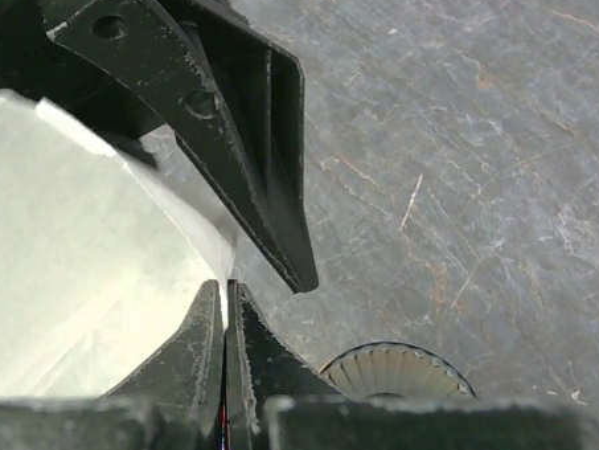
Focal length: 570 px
Input: Let me know the depth of the point at (405, 135).
Output: Somewhere near 62.4 centimeters.
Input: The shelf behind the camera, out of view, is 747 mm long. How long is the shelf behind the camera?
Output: The shelf is 747 mm long.
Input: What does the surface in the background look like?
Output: It is a grey, stone-like surface with pale and brownish veins.
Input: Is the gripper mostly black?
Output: Yes, it is.
Input: distance from camera to the point at (405, 334)?
Output: Close to 52.5 centimeters.
Input: What's the range from the camera to the dripper near (396, 372)?
Output: It's about 36.8 centimeters away.
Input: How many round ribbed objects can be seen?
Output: Just one.
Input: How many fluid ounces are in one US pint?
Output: There are 16 US fluid ounces in one US pint.
Input: What is the distance between the camera and the point at (13, 298)?
Output: Around 15.0 centimeters.
